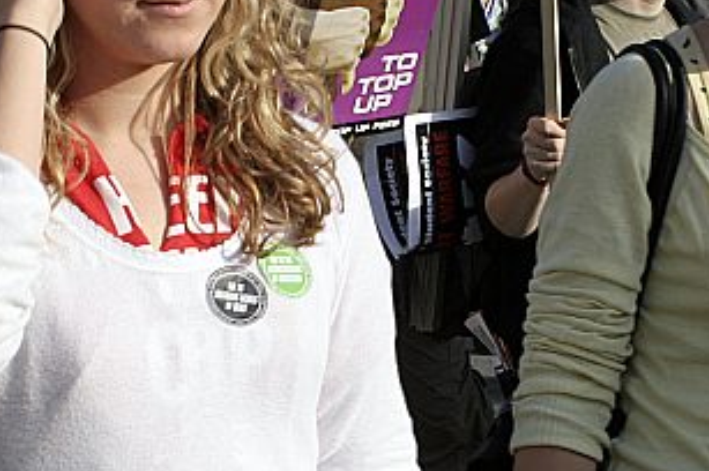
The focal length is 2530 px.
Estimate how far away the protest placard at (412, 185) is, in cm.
520.7
